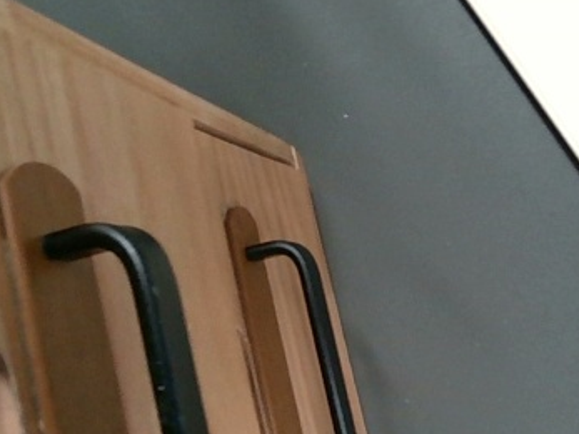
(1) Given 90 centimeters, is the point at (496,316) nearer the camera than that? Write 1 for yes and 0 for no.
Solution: 1
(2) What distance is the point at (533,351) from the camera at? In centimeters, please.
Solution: ~38.0 centimeters
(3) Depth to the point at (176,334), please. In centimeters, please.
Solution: ~18.2 centimeters
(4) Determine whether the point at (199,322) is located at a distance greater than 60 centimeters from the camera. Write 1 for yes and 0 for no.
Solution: 0
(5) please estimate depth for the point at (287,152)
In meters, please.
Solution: ~0.426 meters
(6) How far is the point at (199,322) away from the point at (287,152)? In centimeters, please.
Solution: ~19.0 centimeters
